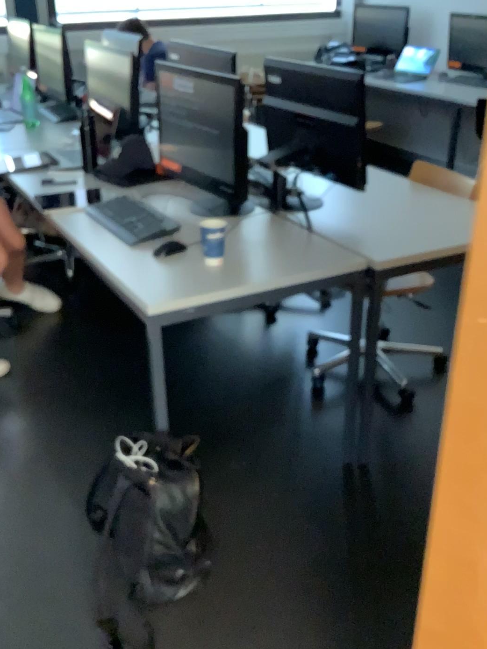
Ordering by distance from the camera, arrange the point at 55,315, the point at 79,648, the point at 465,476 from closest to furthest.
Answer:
the point at 465,476
the point at 79,648
the point at 55,315

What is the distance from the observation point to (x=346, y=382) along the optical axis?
8.24 ft

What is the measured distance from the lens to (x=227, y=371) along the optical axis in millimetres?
3176

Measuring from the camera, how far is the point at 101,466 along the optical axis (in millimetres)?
2107

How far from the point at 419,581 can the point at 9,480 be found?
191cm

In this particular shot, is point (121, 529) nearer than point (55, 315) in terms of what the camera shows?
Yes

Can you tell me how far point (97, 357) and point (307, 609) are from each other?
169 centimetres

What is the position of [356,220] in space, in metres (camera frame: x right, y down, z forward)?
(0.39, -0.36, 2.63)

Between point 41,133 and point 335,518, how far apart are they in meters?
2.65

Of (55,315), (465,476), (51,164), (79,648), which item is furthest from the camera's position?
(55,315)

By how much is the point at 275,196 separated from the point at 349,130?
341 mm

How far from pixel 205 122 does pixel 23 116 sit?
1.76 meters

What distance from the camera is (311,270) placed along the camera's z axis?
2.25 m

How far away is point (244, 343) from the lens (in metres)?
3.42

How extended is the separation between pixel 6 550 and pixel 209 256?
1056mm

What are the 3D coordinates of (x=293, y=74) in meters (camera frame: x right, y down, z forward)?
(0.18, -0.89, 2.73)

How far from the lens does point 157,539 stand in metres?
1.93

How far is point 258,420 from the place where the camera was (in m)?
2.82

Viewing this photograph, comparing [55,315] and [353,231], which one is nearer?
[353,231]

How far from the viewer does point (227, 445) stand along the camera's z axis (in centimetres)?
268

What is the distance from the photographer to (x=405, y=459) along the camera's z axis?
101 inches

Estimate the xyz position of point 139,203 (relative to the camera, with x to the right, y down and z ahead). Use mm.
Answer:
(-383, -445, 2802)

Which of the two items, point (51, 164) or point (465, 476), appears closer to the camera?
point (465, 476)
